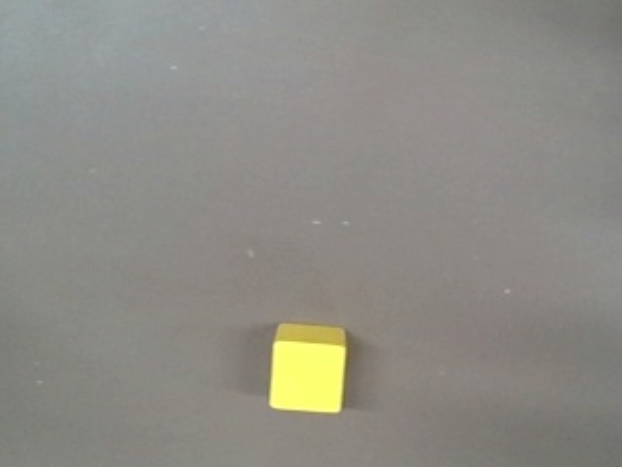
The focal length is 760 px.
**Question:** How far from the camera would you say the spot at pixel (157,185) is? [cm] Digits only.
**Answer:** 57.2

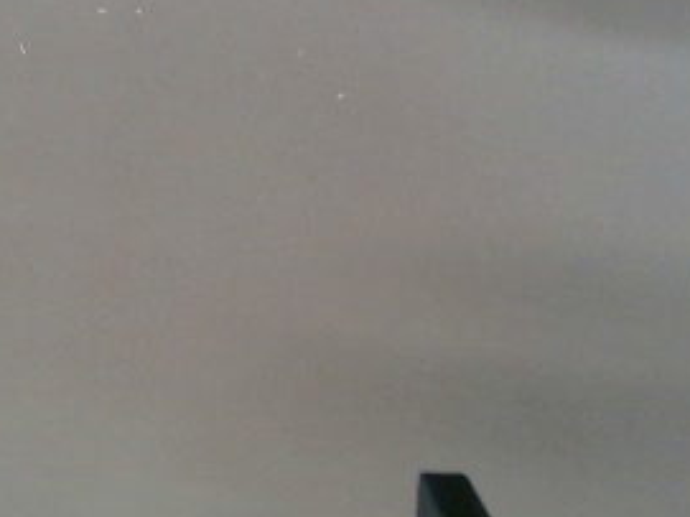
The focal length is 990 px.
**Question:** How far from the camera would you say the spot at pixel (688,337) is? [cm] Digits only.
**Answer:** 66.5

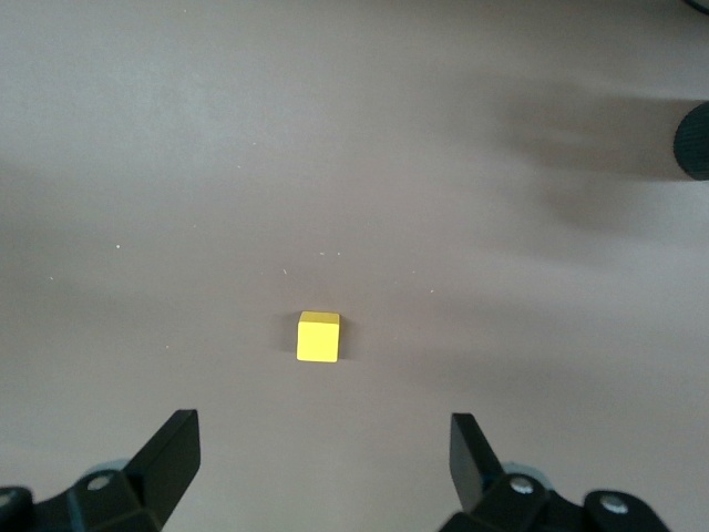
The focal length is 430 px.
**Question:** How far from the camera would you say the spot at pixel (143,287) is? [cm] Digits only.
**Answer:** 57.2

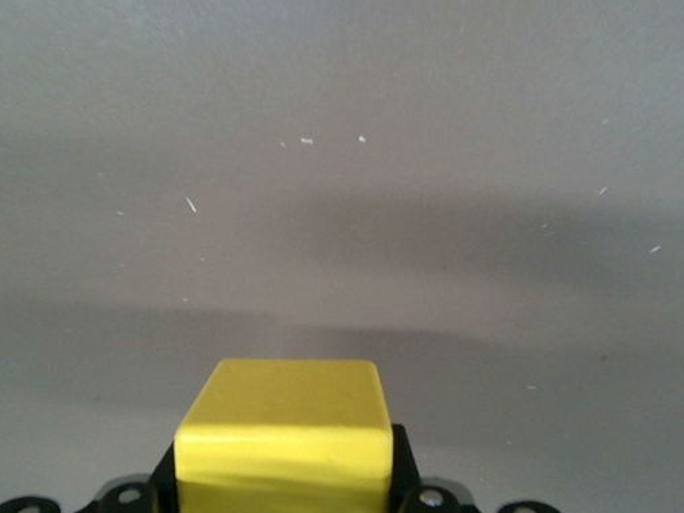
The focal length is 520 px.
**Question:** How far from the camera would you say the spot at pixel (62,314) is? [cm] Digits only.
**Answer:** 23.1

